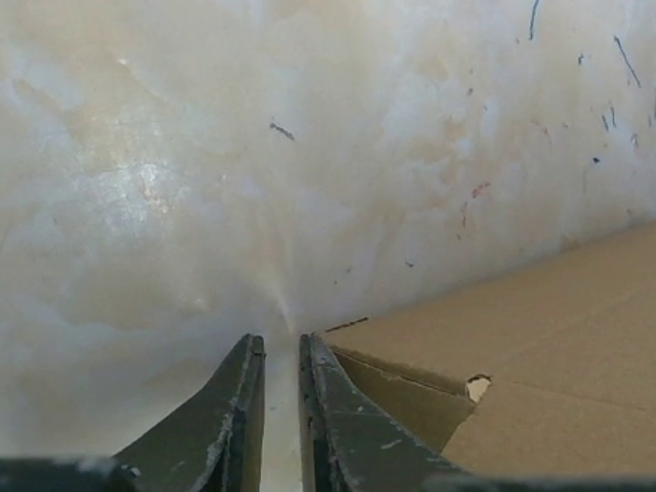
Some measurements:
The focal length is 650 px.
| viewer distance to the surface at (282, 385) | 158 mm. |
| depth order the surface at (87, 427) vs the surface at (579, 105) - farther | The surface at (579, 105). |
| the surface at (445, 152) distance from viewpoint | 186 mm. |
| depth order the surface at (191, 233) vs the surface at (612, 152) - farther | The surface at (612, 152). |
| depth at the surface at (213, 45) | 140 mm. |
